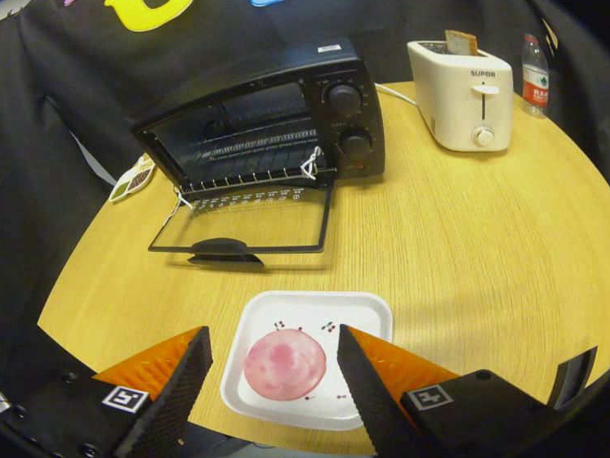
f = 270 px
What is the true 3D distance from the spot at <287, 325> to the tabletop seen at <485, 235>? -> 23.9 cm.
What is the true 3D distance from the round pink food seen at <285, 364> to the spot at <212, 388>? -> 9.3 cm.
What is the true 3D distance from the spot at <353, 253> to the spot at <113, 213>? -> 58.4 cm.
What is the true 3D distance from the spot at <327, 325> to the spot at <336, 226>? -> 13.5 cm.
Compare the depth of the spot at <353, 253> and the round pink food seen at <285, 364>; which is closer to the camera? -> The round pink food seen at <285, 364>.
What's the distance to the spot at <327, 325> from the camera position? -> 23.9 cm.
